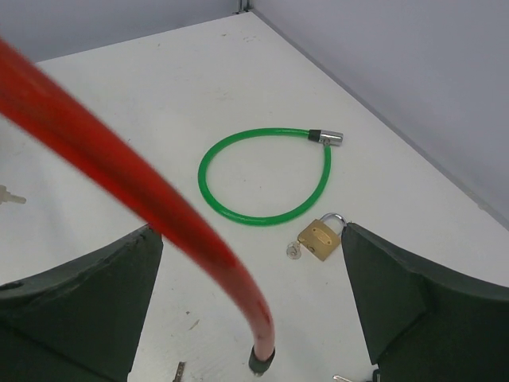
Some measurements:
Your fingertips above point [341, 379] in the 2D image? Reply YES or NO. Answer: YES.
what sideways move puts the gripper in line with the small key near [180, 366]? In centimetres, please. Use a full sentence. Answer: Taken left-right from the claw, the small key near [180, 366] is located 8.0cm left.
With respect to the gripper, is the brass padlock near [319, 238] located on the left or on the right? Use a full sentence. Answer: In the photo, the brass padlock near [319, 238] is found to the right of the gripper.
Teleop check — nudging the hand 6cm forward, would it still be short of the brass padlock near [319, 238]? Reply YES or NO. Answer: YES
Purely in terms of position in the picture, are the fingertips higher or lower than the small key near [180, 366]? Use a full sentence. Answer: In the picture, the fingertips appear higher than the small key near [180, 366].
